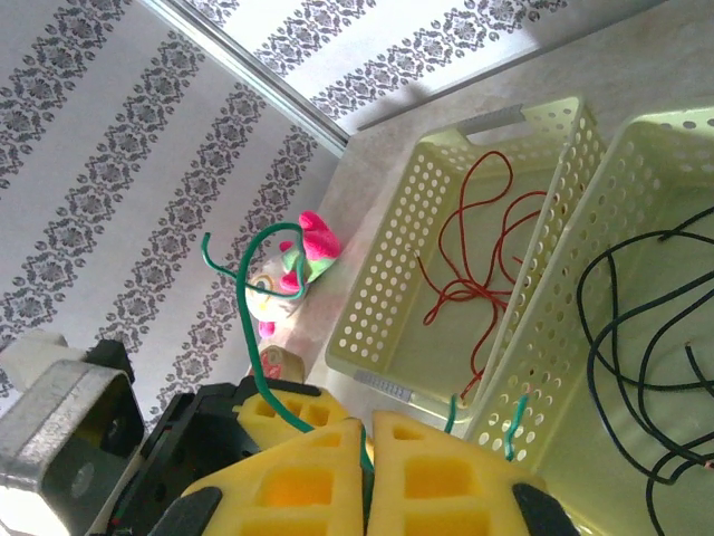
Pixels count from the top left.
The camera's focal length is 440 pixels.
Input: What distance separates the point at (428, 344) from the camera? Reply in plain English.
Output: Depth: 18.8 inches.
Input: I want to know how far the point at (278, 131) is from the camera. Reply in plain English.
Output: 34.6 inches, roughly.
Input: From the camera, how far is the point at (311, 204)? Reply in plain English.
Output: Roughly 36.5 inches from the viewpoint.
Input: How far from the camera would you say the point at (605, 238) is? Reply in plain English.
Output: I'd say 13.0 inches.
